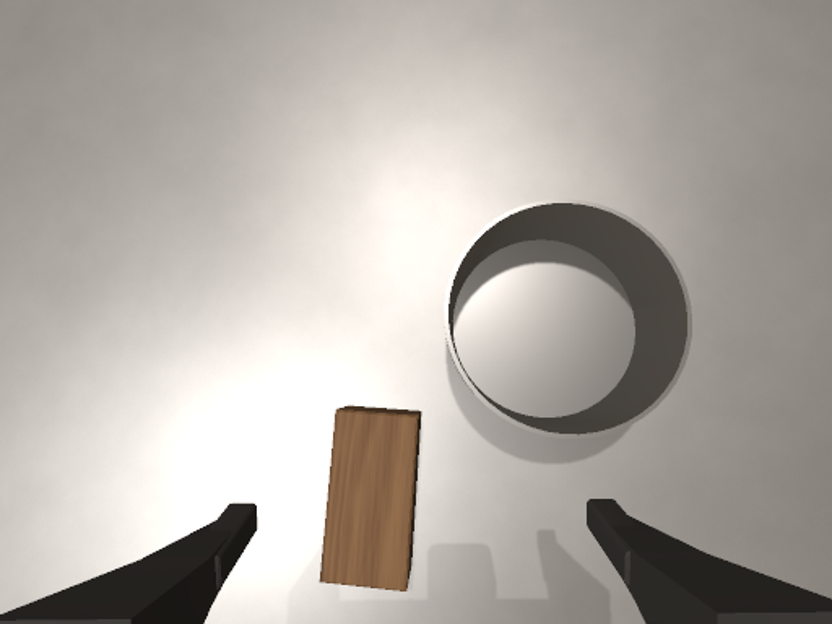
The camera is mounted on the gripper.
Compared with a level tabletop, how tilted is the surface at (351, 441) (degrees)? 0 deg
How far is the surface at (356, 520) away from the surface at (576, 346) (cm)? 14.5 centimeters
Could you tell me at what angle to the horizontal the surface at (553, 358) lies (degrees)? 0 deg
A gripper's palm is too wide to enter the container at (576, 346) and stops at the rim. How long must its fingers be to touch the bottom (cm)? 4.6 centimeters
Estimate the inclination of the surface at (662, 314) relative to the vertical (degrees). 2 deg
